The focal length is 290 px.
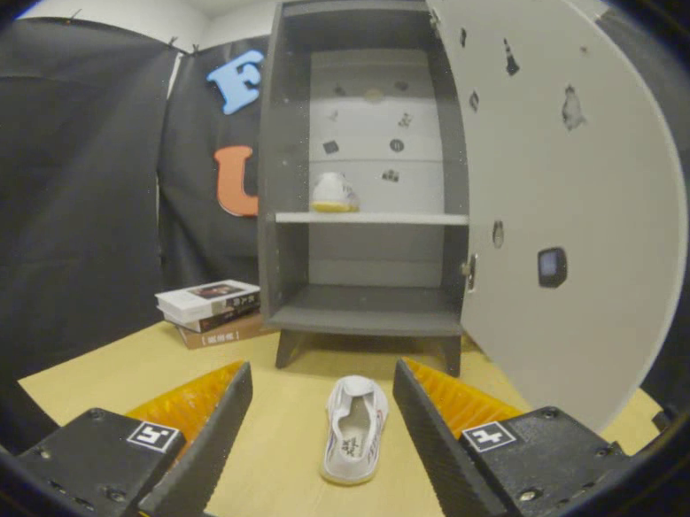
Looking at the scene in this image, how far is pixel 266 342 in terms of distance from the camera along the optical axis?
2.152ft

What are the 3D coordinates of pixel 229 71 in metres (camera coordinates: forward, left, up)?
(0.905, 0.480, 0.947)

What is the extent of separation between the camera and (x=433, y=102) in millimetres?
670

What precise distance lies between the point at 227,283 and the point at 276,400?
1.613 feet

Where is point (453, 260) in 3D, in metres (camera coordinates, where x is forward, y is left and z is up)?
(0.599, -0.241, -0.006)

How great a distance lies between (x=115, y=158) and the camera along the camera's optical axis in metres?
0.72

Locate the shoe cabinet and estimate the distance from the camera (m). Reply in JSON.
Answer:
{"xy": [362, 188], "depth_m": 0.727}

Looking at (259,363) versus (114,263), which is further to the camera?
(114,263)

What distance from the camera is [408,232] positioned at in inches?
28.05

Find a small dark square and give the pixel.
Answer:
[552, 267]

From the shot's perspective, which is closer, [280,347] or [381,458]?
[381,458]

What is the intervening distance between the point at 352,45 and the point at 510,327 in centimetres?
88.7

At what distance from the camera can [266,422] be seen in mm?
349

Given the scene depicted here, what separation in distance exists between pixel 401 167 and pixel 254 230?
0.57 m

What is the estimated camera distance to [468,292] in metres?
0.44

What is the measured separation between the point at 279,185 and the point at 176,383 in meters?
0.49

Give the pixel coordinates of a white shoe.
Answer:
(353, 428)

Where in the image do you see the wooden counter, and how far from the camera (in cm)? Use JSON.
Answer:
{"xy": [274, 461], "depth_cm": 26.1}

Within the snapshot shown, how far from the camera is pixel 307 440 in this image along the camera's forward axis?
0.32 m

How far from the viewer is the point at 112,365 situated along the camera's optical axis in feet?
1.36

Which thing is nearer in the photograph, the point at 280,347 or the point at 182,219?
the point at 280,347
